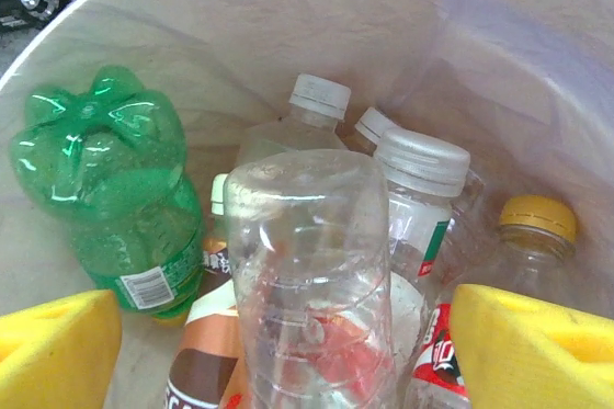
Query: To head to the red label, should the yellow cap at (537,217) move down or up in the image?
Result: down
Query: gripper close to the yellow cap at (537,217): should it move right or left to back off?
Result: left
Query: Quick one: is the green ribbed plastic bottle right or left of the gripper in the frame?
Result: left
